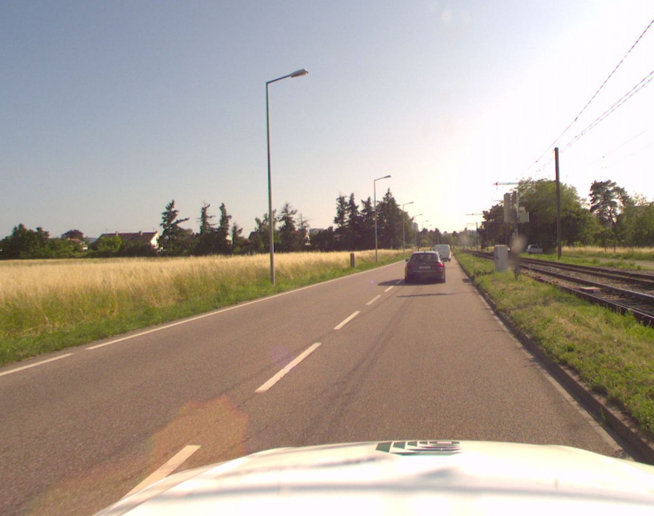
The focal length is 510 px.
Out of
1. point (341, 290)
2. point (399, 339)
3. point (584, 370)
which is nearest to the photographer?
point (584, 370)

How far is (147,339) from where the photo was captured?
9.87 m

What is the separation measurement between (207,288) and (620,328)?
13513mm

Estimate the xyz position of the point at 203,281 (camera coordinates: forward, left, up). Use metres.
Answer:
(17.90, 3.88, -0.75)

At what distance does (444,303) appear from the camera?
1457 centimetres

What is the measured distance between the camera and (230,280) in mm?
19969

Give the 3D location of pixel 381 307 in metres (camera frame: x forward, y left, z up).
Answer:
(13.95, -1.57, -1.33)

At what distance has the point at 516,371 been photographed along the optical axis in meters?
6.16

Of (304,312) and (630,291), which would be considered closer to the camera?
(304,312)

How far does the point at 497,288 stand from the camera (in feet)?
52.6

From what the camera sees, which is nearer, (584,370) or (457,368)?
(584,370)

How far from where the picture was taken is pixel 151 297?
48.4 ft

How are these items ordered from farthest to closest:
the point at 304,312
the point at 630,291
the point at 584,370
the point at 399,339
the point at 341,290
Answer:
the point at 341,290, the point at 630,291, the point at 304,312, the point at 399,339, the point at 584,370

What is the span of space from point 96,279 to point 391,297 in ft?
27.2

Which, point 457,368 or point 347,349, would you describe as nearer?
point 457,368

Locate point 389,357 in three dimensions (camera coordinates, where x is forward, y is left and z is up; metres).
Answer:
(7.33, -0.94, -1.42)

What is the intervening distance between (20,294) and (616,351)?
1188 cm

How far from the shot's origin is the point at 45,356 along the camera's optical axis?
342 inches

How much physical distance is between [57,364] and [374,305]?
8.28m

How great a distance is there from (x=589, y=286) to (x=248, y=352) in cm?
1592

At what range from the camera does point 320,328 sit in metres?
10.5

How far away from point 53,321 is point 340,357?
21.0 feet

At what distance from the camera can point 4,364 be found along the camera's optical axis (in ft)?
26.3
